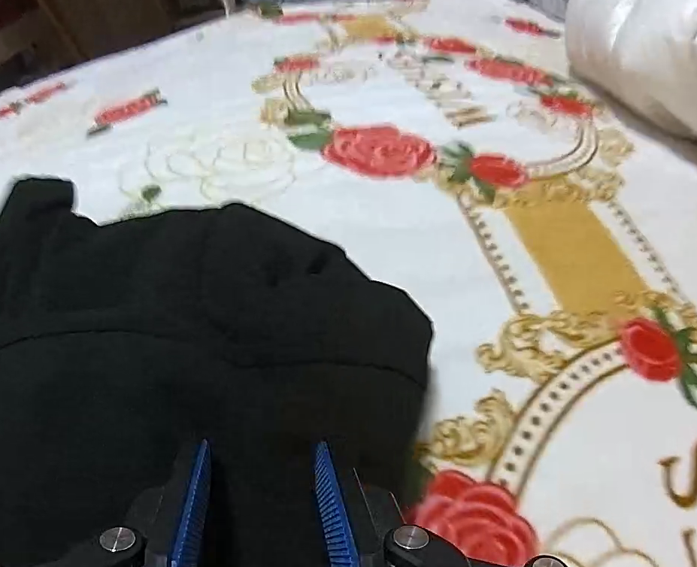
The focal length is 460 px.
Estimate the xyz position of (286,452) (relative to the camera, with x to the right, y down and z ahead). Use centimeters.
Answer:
(-1.8, 5.0, 13.0)

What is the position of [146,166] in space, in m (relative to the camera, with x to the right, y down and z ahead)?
(-0.181, -0.113, 0.391)

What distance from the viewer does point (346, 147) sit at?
1.267 ft

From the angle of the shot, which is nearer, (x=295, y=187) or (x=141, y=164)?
(x=295, y=187)

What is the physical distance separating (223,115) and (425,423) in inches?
15.34

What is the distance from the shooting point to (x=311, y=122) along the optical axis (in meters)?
0.426

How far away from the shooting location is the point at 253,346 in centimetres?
15.9

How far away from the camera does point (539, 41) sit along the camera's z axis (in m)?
0.663

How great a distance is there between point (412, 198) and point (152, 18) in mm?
1428

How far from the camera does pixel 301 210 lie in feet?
1.057

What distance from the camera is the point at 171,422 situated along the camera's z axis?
0.133 meters

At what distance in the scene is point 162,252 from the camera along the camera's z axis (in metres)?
0.205

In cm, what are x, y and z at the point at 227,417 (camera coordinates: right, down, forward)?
(-3.7, 4.2, 13.6)

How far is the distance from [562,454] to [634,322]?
11.1 cm

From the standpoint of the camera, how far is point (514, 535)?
16.6 centimetres

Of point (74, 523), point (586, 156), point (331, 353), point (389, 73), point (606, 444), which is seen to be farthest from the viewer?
point (389, 73)

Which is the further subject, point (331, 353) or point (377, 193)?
point (377, 193)

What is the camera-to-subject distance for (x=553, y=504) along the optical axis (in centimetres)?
17.5

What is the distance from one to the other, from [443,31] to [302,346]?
27.80 inches

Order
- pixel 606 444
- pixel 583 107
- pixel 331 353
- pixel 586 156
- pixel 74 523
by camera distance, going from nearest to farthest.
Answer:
pixel 74 523 < pixel 331 353 < pixel 606 444 < pixel 586 156 < pixel 583 107

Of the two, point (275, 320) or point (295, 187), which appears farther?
point (295, 187)

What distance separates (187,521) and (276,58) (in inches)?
25.64

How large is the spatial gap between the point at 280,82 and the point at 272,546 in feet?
1.725
